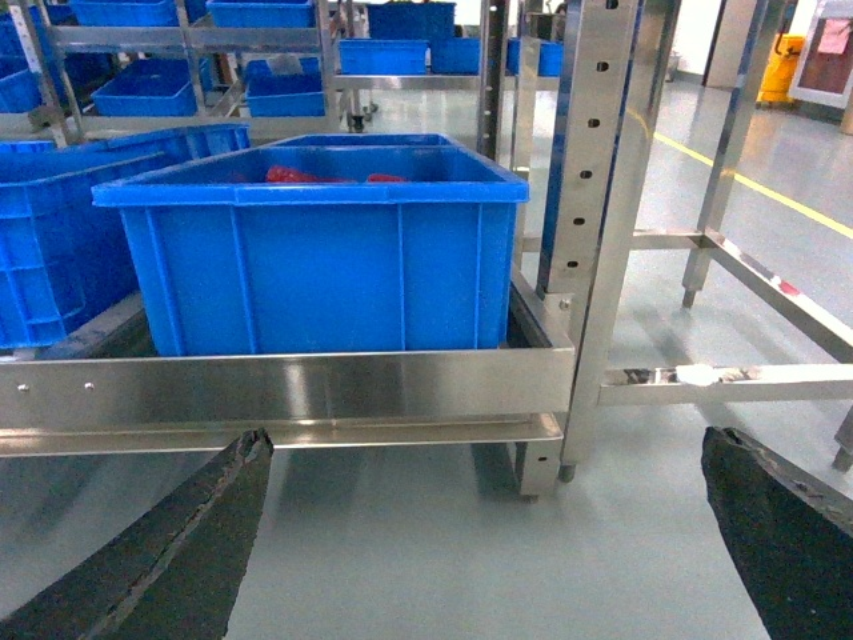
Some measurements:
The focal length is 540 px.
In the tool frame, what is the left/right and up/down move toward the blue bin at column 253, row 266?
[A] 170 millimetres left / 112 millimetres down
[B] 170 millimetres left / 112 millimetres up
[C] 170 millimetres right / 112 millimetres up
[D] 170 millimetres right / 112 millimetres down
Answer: A
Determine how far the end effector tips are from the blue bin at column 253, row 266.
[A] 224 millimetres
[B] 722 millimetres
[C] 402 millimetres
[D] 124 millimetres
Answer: C
